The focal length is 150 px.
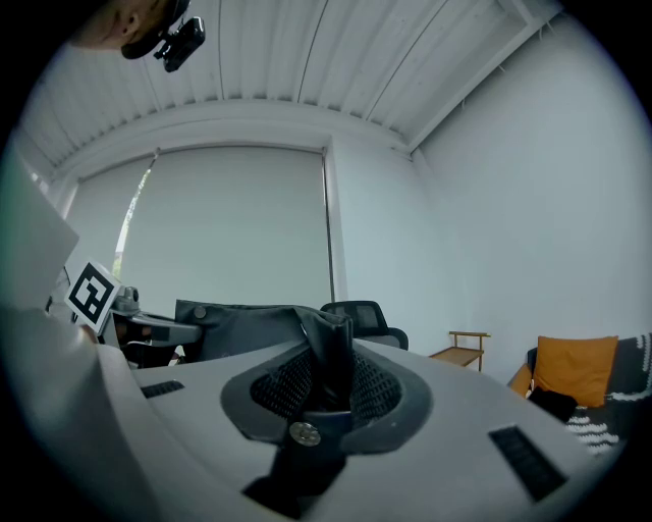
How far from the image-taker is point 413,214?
4.192 ft

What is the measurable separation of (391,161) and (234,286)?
6.013 feet

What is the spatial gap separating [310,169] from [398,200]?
0.849 metres

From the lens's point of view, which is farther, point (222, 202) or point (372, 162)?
point (372, 162)

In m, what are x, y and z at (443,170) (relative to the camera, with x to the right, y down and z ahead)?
(1.180, -0.936, 1.248)

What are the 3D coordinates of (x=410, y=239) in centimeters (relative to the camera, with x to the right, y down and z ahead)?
(66.0, -18.3, 117.6)

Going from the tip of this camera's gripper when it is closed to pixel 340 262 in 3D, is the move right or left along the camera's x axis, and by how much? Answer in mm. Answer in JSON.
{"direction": "right", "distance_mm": 83}

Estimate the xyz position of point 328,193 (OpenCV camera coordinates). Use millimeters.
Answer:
(-5, -578, 1247)

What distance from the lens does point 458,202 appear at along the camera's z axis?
114.3cm

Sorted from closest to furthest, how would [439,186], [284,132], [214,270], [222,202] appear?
[214,270]
[222,202]
[284,132]
[439,186]

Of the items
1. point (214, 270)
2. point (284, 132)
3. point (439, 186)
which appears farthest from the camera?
point (439, 186)

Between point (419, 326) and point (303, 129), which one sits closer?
point (419, 326)

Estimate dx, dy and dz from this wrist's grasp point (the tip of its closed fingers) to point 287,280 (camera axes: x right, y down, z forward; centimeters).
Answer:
(-26.9, 7.6, 90.6)

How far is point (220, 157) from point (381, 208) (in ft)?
4.824

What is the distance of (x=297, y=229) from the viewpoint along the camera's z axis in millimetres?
1123

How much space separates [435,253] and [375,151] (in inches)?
46.17

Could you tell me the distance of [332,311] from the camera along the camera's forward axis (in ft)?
2.555

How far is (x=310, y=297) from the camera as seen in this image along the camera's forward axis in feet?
3.387

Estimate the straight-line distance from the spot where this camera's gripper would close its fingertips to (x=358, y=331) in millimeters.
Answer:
708

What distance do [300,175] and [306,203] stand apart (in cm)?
29.5

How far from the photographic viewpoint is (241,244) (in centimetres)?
97.1

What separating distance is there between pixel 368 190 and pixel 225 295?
1.284 m

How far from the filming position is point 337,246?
1.050 meters

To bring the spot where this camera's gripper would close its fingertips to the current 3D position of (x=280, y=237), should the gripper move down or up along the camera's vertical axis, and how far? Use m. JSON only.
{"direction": "up", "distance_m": 0.228}

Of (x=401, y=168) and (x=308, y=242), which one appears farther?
(x=401, y=168)

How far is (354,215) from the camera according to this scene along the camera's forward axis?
3.425 feet

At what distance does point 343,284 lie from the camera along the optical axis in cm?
95.0
